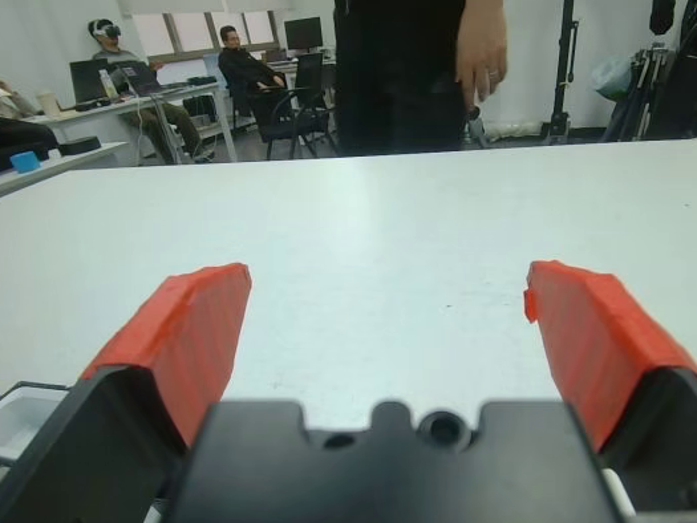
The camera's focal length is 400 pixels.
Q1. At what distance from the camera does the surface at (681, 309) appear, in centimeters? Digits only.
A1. 22.3

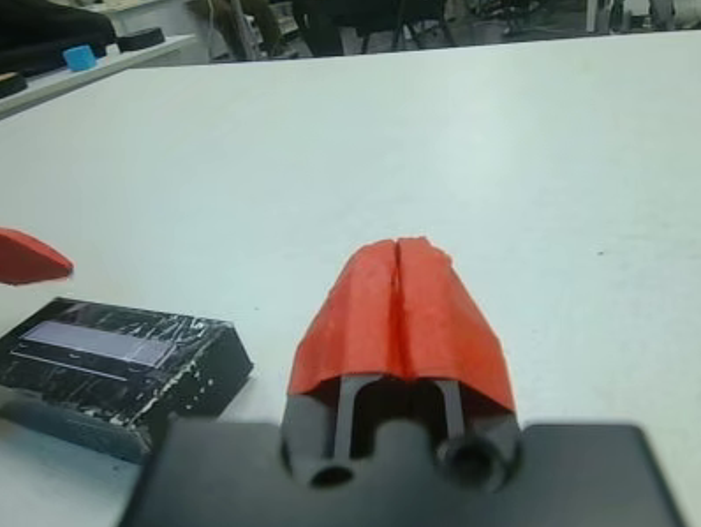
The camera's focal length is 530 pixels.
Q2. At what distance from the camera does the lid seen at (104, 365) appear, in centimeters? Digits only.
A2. 21.0

